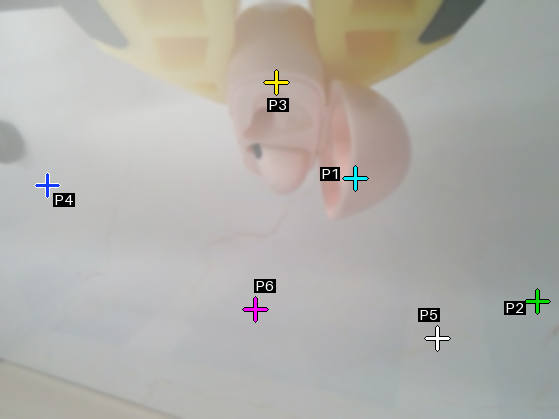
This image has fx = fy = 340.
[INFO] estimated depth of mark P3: 6.3 centimeters
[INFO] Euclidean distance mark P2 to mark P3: 25.1 centimeters
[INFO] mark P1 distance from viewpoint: 6.8 centimeters
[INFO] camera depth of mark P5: 26.7 centimeters
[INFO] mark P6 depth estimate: 33.4 centimeters
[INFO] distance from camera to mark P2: 22.5 centimeters
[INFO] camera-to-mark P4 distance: 39.2 centimeters
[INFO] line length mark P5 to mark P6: 16.1 centimeters
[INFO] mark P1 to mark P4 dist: 43.0 centimeters
